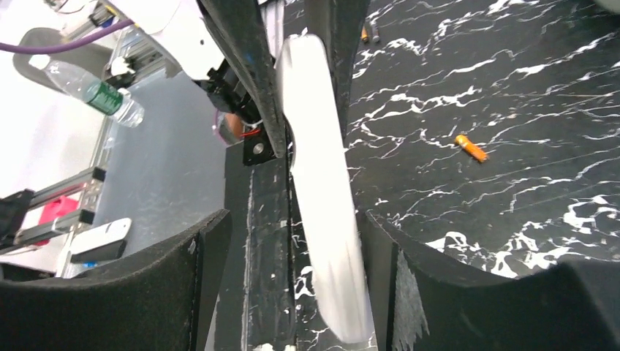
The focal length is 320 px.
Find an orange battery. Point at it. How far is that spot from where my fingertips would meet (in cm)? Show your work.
Where the fingertips would meet: at (293, 216), depth ~ 14.9 cm
Orange battery: at (461, 140), depth ~ 38.0 cm
Ahead = object depth - fingertip depth = 38.0 - 14.9 = 23.1 cm
Right of the fingertips ~ 19.0 cm
Down from the fingertips ~ -6.3 cm
Distance = sqrt(ahead**2 + right**2 + down**2) = sqrt(23.1**2 + 19.0**2 + (-6.3)**2) = 30.6 cm
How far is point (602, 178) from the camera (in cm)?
31.0
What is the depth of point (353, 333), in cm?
13.4
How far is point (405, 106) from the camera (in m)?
0.447
